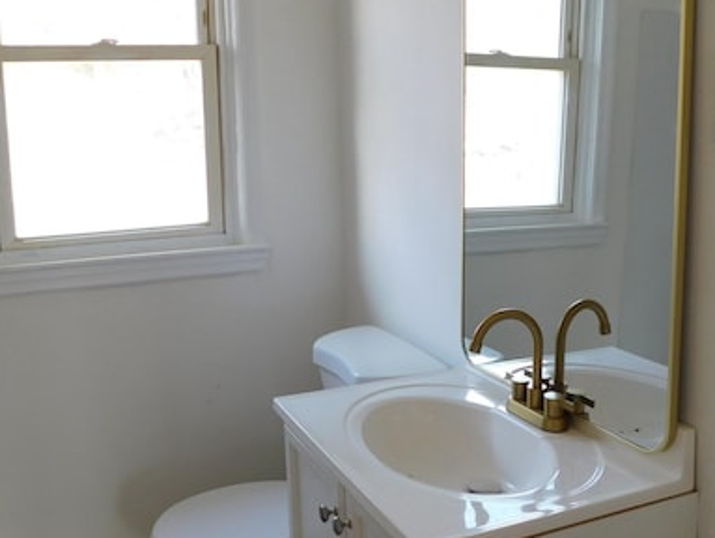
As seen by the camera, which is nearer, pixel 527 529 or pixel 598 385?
pixel 527 529

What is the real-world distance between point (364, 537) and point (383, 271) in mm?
982

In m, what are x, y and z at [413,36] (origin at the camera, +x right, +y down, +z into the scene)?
(0.14, -0.58, 1.85)

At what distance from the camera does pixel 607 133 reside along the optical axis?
132cm

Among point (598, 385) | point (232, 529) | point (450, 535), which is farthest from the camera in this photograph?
point (232, 529)

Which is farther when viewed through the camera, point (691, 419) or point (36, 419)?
point (36, 419)

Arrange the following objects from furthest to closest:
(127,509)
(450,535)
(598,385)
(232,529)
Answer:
(127,509) → (232,529) → (598,385) → (450,535)

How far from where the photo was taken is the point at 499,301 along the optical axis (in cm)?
163

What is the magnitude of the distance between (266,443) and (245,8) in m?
1.34

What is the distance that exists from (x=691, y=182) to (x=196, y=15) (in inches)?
60.8

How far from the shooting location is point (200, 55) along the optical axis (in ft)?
7.14

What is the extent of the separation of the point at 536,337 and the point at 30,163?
4.83ft

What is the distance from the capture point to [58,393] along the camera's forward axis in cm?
214

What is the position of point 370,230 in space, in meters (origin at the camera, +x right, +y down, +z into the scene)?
(0.04, -0.11, 2.21)

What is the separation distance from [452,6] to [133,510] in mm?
1715

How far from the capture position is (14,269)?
201cm

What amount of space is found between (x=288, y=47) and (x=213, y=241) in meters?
0.63

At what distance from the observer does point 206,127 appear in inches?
87.8

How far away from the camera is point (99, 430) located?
220cm

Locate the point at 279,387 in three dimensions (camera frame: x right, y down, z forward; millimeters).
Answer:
(-252, 374, 2399)

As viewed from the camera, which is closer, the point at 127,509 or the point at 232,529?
the point at 232,529

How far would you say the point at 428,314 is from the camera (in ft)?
6.38

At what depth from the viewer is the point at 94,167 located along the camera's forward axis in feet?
7.00
